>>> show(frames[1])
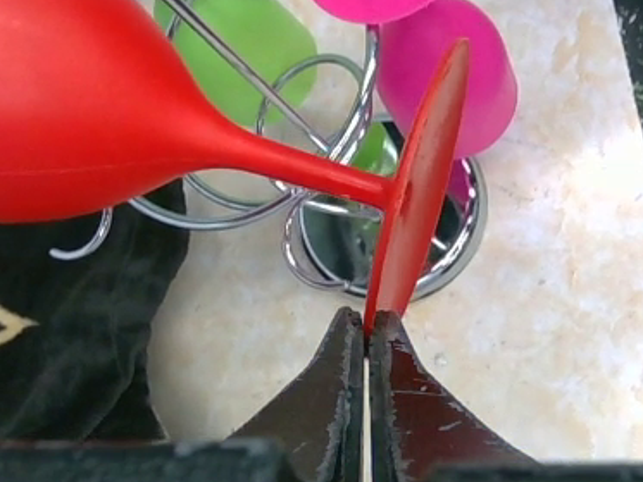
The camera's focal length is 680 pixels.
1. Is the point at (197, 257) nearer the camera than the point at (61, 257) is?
no
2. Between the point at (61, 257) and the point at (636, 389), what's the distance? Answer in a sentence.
Taking depth into account, the point at (61, 257) and the point at (636, 389) are 38.1cm apart.
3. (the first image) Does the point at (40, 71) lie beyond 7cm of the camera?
yes
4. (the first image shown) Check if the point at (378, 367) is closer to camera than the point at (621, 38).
yes
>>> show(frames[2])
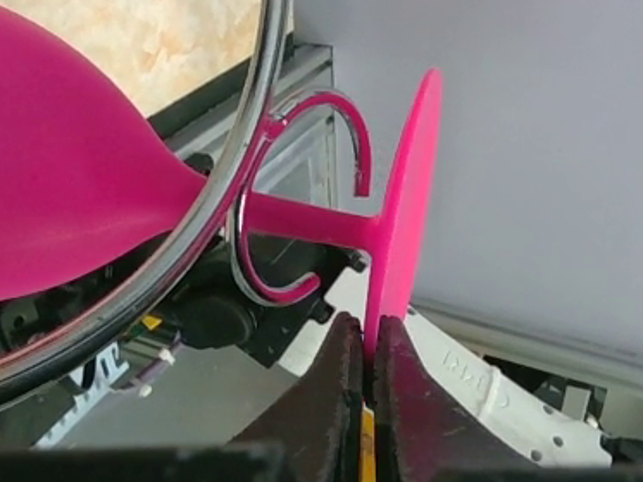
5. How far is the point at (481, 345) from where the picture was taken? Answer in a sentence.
The image puts the point at (481, 345) at a depth of 75.2cm.
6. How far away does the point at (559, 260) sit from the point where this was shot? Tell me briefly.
The depth of the point at (559, 260) is 67.8cm.
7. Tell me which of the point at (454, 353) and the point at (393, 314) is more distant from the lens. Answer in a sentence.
Comparing the point at (393, 314) and the point at (454, 353), the more distant object is the point at (454, 353).
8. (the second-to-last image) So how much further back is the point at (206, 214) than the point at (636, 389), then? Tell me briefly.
Depth-wise, the point at (206, 214) exceeds the point at (636, 389) by 15.2cm.
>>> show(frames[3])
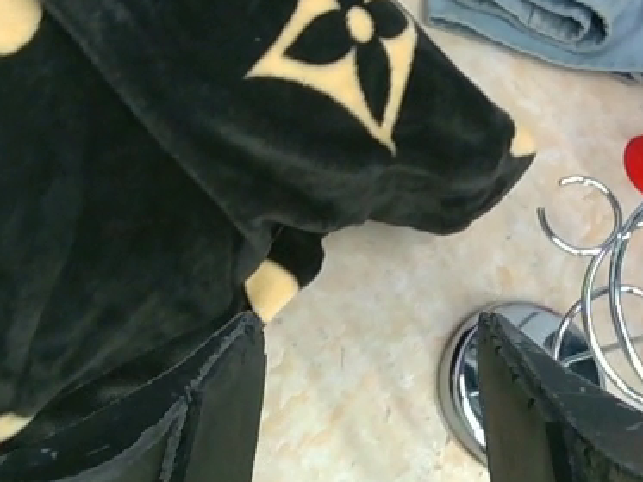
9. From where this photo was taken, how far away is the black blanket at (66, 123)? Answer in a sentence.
The black blanket at (66, 123) has a depth from the camera of 34.4cm.
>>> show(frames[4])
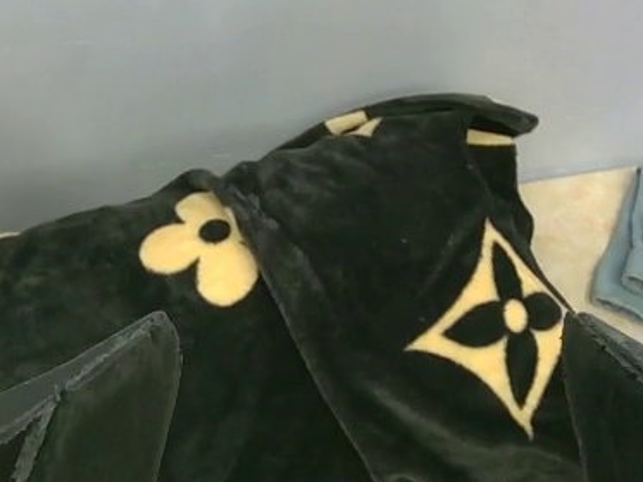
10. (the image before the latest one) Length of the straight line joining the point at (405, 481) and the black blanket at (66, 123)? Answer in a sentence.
The Euclidean distance from the point at (405, 481) to the black blanket at (66, 123) measures 35.7cm.
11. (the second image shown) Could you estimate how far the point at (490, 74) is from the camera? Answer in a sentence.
In camera coordinates, the point at (490, 74) has a depth of 60.8cm.
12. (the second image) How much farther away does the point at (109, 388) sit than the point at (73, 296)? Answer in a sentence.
The point at (109, 388) is farther from the camera than the point at (73, 296) by 7.2cm.
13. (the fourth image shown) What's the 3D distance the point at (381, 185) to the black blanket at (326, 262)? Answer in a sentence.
The distance from the point at (381, 185) to the black blanket at (326, 262) is 9.0cm.
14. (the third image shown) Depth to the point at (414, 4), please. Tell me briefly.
The camera depth at the point at (414, 4) is 67.6cm.
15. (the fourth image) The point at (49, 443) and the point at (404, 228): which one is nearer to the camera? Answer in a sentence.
Of the two, the point at (49, 443) and the point at (404, 228), the one nearest the camera is the point at (49, 443).
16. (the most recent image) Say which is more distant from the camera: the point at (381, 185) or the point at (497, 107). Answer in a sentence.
Between the point at (381, 185) and the point at (497, 107), the more distant from the lens is the point at (497, 107).
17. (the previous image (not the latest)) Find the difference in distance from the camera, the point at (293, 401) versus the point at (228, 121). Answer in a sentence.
From the viewpoint, the point at (293, 401) is farther than the point at (228, 121) by approximately 14.7cm.
